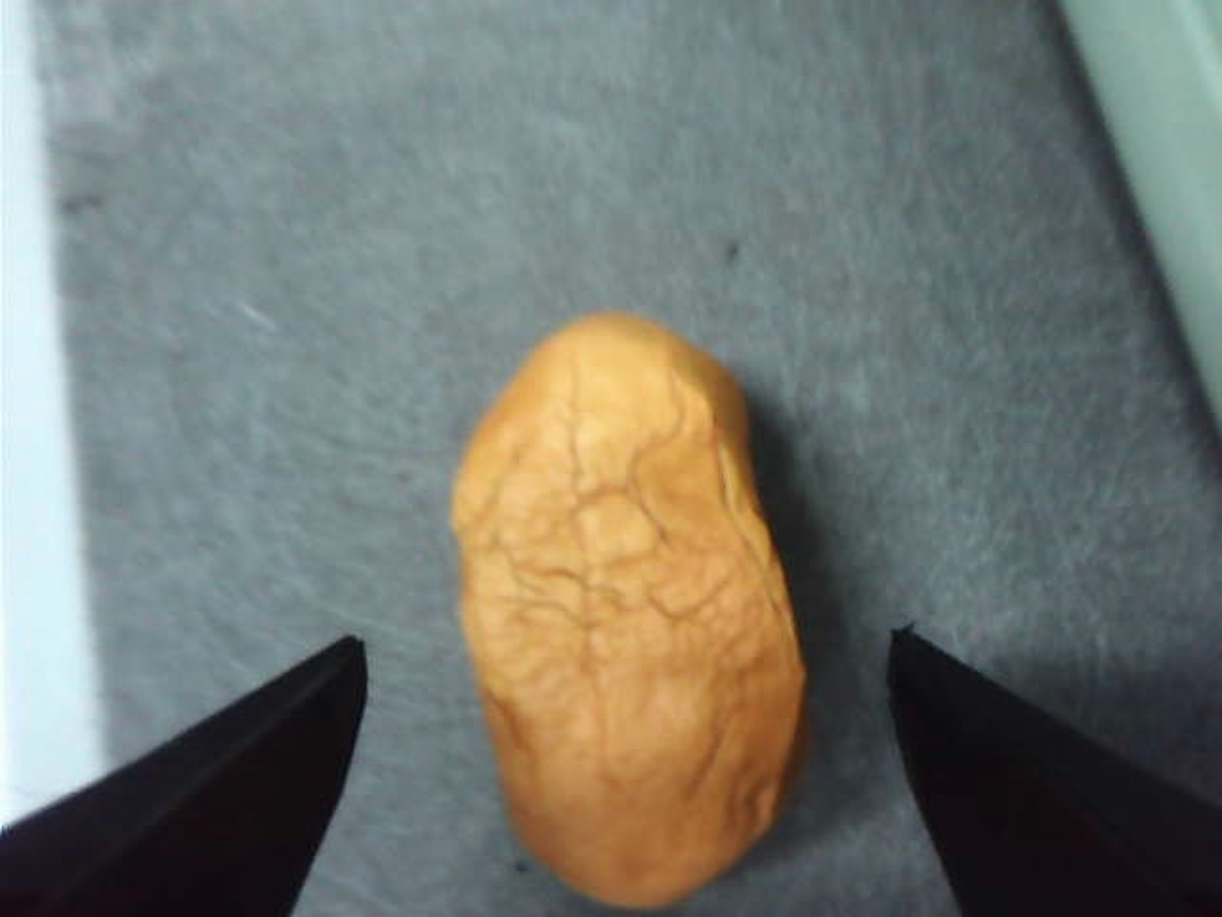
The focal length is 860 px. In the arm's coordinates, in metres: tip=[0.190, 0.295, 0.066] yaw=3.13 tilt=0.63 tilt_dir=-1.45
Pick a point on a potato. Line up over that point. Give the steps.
Potato: at (621, 612)
Spot straight below the gripper: (633, 662)
Gap right in the picture ≈ -0.001 m
Gap up in the picture ≈ 0.007 m
Picture right, in the arm's axes = (cos(yaw), sin(yaw)) = (cos(3.13), sin(3.13)) = (-1.000, 0.012)
Picture up, in the arm's axes = (-sin(yaw), cos(yaw)) = (-0.012, -1.000)
Move = gap right * picture right + gap up * picture up = -0.001 * (-1.000, 0.012) + 0.007 * (-0.012, -1.000) = (0.001, -0.007) m
Goal = tip + move = (0.190, 0.295) + (0.001, -0.007) = (0.191, 0.288) m
Length of the move = sqrt(0.001^2 + (-0.007)^2) = 0.007 m
Already lined up (within 0.02 m)? 0.007 < 0.02, so yes
